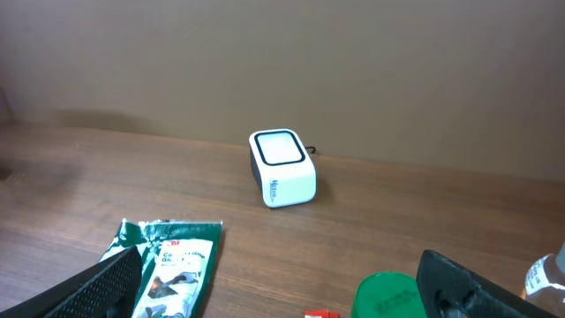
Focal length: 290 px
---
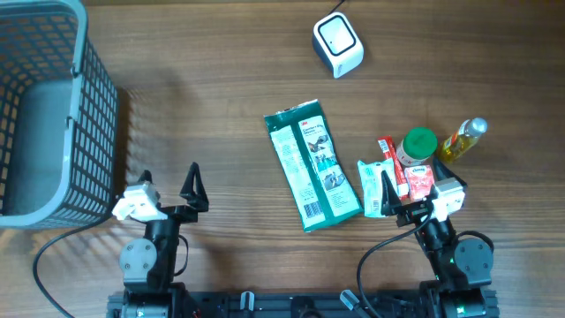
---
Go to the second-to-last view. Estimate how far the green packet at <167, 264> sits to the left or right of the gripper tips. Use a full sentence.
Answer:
The left/right gap between the gripper fingers and the green packet at <167, 264> measures 12.8 centimetres to the left.
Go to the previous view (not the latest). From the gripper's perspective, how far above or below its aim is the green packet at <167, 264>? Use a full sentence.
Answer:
The end-effector-frame vertical offset from the gripper line to the green packet at <167, 264> comes out to 17.4 centimetres down.
